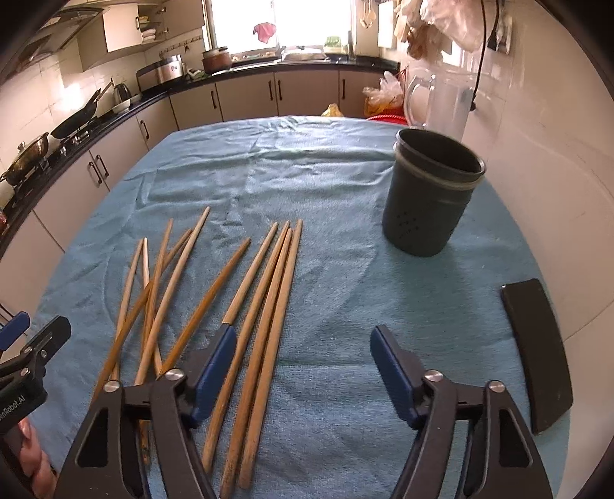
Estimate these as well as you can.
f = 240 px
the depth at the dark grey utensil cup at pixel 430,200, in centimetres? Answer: Roughly 16.1 centimetres from the viewpoint.
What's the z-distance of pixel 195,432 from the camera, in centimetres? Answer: The camera is 12.2 centimetres from pixel 195,432.
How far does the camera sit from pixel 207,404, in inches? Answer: 2.8 inches.
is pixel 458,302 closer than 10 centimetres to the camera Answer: no
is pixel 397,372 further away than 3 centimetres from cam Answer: yes
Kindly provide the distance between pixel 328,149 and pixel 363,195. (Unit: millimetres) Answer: ~128 millimetres
